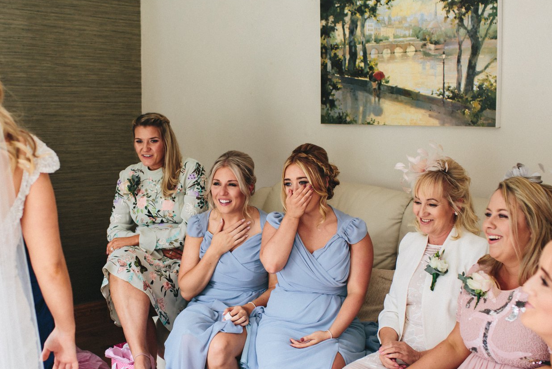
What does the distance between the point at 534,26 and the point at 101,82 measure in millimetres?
2575

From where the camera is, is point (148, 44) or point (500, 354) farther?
point (148, 44)

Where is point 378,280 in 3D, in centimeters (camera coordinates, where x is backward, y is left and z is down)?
(-315, -43, 40)

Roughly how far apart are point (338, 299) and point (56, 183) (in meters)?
2.25

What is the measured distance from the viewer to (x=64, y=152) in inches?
175

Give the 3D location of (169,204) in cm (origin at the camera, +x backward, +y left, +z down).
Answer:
(-361, 52, 10)

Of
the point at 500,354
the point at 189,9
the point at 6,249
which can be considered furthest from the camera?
the point at 189,9

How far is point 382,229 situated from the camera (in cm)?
326

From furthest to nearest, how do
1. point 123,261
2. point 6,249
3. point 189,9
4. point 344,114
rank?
1. point 189,9
2. point 344,114
3. point 123,261
4. point 6,249

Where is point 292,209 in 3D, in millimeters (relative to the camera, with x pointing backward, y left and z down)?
(-2822, -60, 93)

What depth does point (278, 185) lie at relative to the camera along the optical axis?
3.73 meters

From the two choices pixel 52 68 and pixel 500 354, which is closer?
pixel 500 354

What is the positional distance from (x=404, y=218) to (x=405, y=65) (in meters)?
0.80

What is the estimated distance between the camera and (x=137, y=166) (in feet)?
12.3

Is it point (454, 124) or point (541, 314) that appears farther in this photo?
point (454, 124)

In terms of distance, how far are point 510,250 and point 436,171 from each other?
457mm

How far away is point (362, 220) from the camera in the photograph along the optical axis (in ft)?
9.59

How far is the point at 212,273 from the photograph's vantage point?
3.14 metres

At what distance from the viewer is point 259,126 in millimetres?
4272

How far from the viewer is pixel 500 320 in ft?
7.34

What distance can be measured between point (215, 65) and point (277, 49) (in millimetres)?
484

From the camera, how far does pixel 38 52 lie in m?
4.27

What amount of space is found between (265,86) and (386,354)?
2.08m
